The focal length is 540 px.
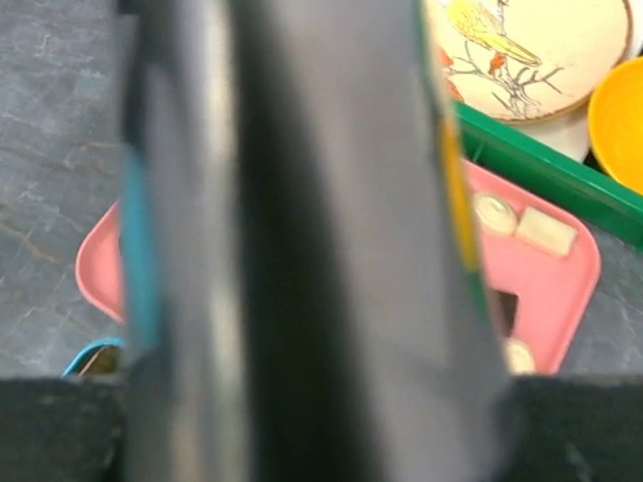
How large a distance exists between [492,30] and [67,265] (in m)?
0.359

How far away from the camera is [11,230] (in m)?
0.384

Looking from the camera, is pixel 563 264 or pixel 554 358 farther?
pixel 563 264

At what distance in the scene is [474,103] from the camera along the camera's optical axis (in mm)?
375

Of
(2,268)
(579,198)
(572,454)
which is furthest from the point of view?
(2,268)

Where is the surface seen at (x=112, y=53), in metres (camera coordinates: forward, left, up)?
(0.432, 0.173, 0.155)

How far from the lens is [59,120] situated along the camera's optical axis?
1.356 ft

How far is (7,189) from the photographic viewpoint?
395 millimetres

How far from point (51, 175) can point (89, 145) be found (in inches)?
1.40

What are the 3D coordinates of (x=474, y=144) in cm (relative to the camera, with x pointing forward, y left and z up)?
(36.1, -10.5, 6.7)

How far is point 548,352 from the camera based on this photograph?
0.340 meters

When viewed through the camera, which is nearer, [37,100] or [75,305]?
[75,305]

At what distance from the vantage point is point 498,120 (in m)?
0.363

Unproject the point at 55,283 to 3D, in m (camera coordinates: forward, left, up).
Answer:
(0.370, 0.184, -0.029)

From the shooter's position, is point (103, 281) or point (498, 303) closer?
point (498, 303)

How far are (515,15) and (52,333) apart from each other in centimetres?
41.1

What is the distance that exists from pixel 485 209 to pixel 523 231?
0.095 ft

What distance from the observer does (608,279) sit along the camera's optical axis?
0.360m

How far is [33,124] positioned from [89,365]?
218mm

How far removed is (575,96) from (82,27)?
15.75 inches

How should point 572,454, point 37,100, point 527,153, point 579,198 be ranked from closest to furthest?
point 572,454 → point 527,153 → point 579,198 → point 37,100

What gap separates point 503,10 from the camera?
1.339 feet

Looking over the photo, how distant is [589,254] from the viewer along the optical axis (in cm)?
35.5
